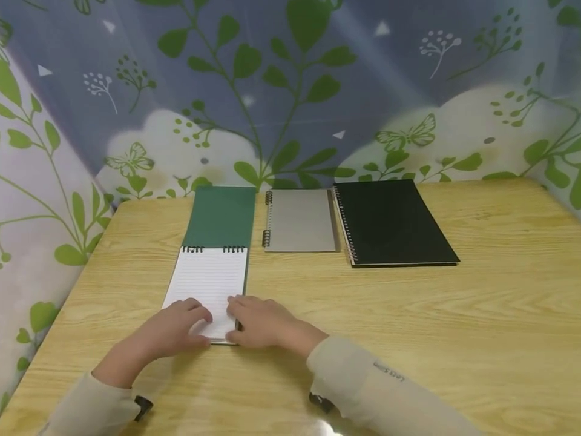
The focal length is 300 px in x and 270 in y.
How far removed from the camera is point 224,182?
28.99 inches

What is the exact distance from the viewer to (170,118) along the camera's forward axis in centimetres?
59.7

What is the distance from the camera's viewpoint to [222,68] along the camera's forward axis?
1.716 feet

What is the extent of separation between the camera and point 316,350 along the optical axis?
0.36 m

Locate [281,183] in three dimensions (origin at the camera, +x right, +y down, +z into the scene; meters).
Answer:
(-0.024, -0.095, 0.749)

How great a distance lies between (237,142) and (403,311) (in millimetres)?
472

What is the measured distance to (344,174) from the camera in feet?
2.41

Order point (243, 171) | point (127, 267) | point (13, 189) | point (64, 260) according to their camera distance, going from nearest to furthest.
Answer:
point (13, 189), point (64, 260), point (127, 267), point (243, 171)

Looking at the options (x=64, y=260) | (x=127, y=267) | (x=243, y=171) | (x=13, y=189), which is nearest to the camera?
(x=13, y=189)

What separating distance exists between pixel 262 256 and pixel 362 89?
0.39 metres

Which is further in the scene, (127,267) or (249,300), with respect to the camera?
(127,267)

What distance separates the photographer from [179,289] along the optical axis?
546 millimetres

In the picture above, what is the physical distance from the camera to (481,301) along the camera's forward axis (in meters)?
0.53

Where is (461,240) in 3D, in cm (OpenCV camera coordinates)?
(32.1, 4.8, 62.3)

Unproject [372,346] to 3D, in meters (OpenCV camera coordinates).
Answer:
(0.119, 0.212, 0.471)

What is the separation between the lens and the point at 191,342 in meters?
0.42

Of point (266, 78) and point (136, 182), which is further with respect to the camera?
point (136, 182)

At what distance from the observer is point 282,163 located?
0.70 m

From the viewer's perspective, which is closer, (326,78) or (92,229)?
(326,78)

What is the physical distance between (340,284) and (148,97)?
1.755ft

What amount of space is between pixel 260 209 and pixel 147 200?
30.9 cm

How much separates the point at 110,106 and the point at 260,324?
55.0cm

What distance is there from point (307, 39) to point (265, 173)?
310 millimetres
